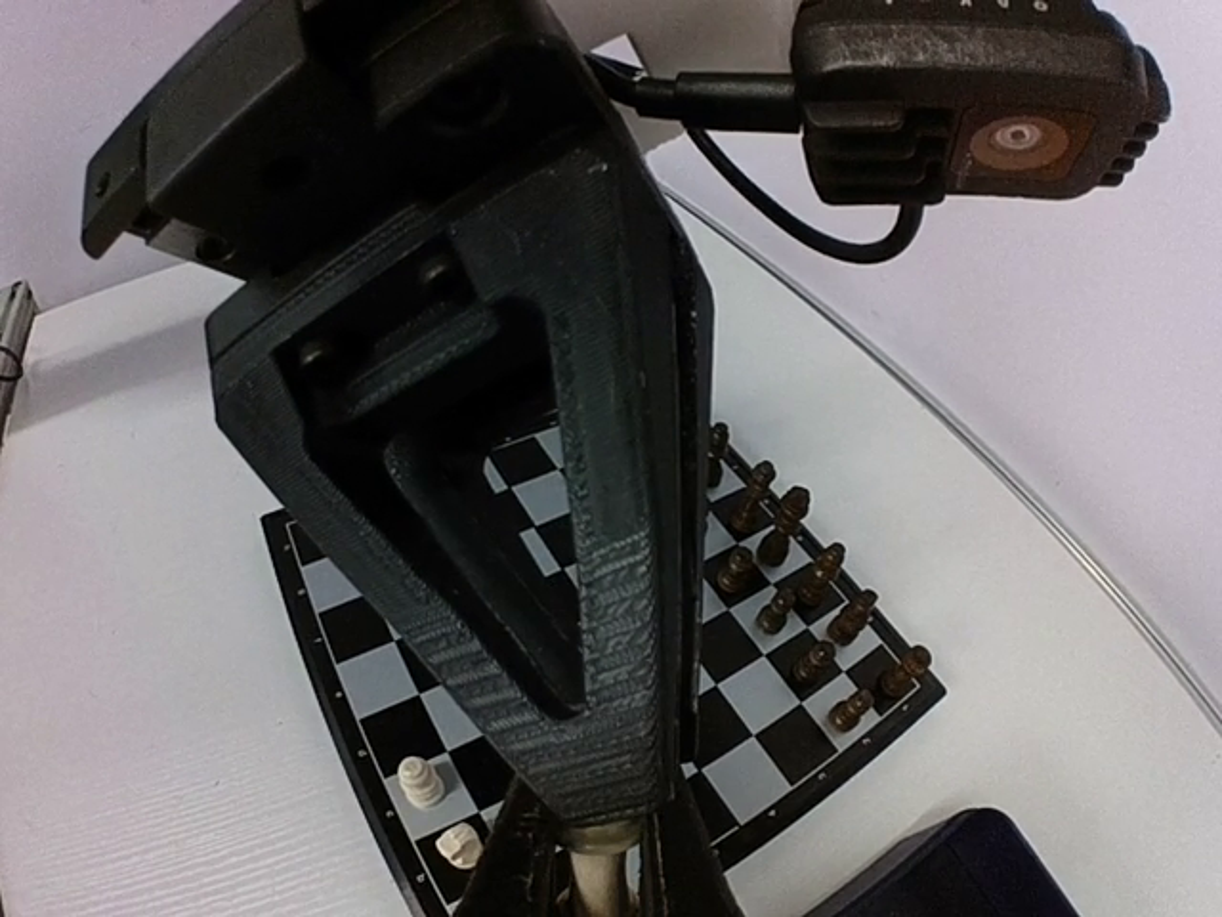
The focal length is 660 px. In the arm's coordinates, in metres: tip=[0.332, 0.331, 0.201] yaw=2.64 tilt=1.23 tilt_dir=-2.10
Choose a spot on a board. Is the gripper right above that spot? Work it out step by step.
Board: pixel (774, 759)
Going straight down, the gripper lands at: (593, 794)
Error right in the image ≈ 0.102 m
Error up in the image ≈ 0.065 m
Image right, in the arm's axes = (cos(yaw), sin(yaw)) = (cos(2.64), sin(2.64)) = (-0.877, 0.481)
Image up, in the arm's axes = (-sin(yaw), cos(yaw)) = (-0.481, -0.877)
Move = error right × image right + error up × image up = 0.102 × (-0.877, 0.481) + 0.065 × (-0.481, -0.877) = (-0.121, -0.008) m
Target = tip + move = (0.332, 0.331) + (-0.121, -0.008) = (0.211, 0.323) m
Distance to move = √((-0.121)² + (-0.008)²) = 0.121 m
Lined up (within 0.02 m)? 0.121 ≥ 0.02, so no
